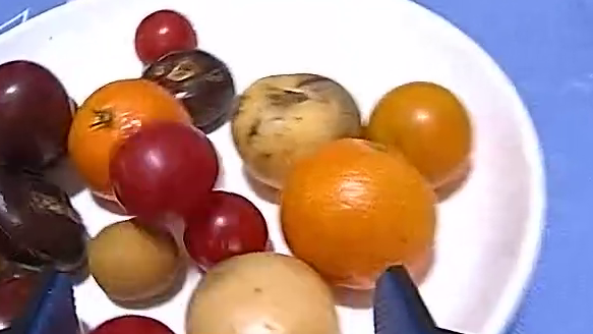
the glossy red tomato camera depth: 7 inches
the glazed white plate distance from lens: 8 inches
